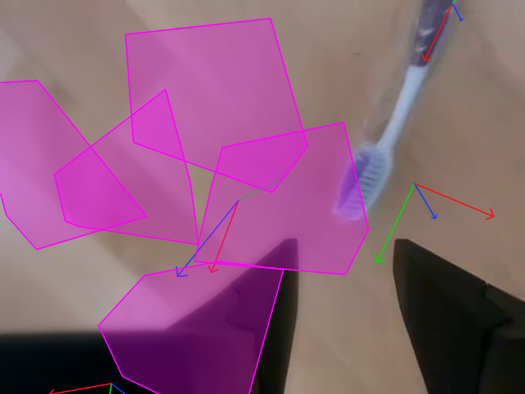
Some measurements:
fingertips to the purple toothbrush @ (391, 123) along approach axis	5.0 cm
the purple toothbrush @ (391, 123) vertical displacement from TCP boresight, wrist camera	3.2 cm up
